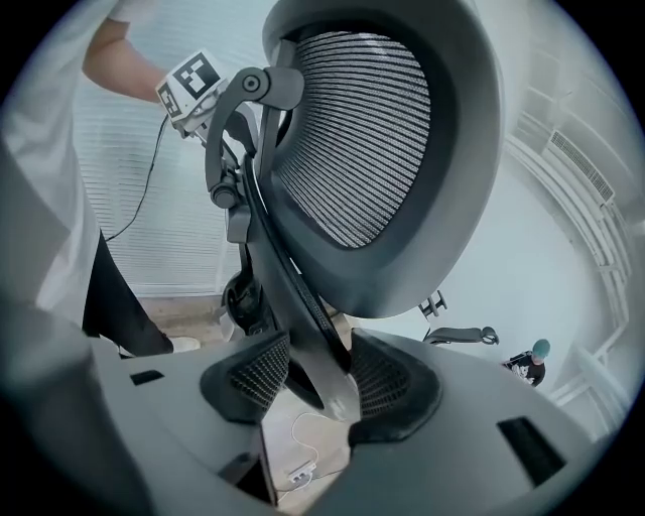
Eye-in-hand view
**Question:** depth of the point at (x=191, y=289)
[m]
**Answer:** 0.827

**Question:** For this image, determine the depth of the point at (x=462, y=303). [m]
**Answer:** 1.476

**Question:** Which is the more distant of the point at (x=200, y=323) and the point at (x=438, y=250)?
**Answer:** point at (x=200, y=323)

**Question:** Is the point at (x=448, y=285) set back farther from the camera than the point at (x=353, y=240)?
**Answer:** Yes.

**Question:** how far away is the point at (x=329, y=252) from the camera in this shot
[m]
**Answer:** 0.118

